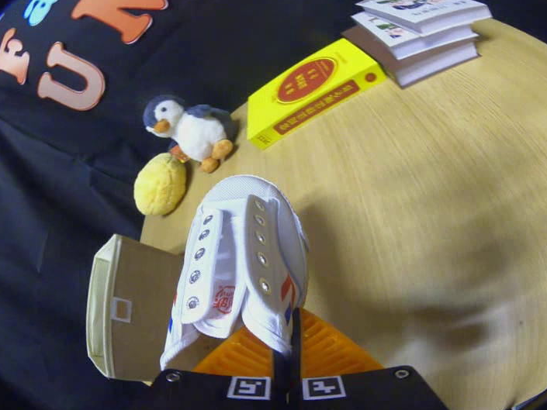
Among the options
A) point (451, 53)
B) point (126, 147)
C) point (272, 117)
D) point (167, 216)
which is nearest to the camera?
point (451, 53)

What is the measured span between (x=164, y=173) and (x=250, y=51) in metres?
0.418

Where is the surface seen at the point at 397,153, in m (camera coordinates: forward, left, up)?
(0.267, -0.144, 0.069)

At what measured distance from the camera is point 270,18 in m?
0.451

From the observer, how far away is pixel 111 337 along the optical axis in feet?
0.788

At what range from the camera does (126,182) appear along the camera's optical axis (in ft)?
3.382

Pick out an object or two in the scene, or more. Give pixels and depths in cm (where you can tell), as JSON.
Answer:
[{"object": "black cloth wall", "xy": [15, 226]}, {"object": "wooden table", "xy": [479, 226], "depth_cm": 17.5}]

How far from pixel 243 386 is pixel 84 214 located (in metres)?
1.207

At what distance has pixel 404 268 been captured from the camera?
0.708 feet

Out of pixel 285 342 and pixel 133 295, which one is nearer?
pixel 285 342

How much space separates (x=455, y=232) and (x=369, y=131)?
0.616 feet

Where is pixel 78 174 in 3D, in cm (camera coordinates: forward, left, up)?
(89.3, 87.9, 15.6)

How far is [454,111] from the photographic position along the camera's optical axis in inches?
9.01

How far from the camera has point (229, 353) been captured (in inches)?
3.58

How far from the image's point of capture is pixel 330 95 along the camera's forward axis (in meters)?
0.356

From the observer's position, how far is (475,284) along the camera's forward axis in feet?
0.525

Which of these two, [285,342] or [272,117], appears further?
[272,117]

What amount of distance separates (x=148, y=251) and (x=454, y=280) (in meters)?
0.396
